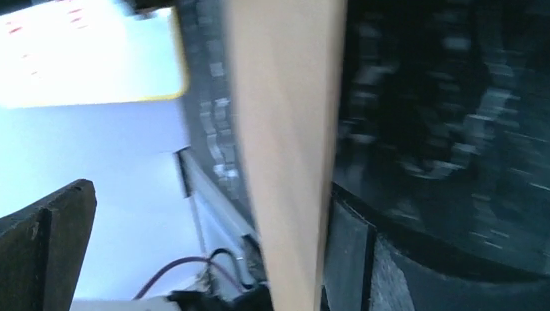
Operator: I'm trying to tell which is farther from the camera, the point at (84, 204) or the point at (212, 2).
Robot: point at (212, 2)
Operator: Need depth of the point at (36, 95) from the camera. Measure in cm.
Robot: 52.7
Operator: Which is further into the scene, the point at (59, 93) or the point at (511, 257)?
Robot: point at (59, 93)
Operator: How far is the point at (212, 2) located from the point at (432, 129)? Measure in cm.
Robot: 26.2
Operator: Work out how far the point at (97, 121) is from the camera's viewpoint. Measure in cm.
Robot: 63.2
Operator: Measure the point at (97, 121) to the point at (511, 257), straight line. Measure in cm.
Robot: 56.8
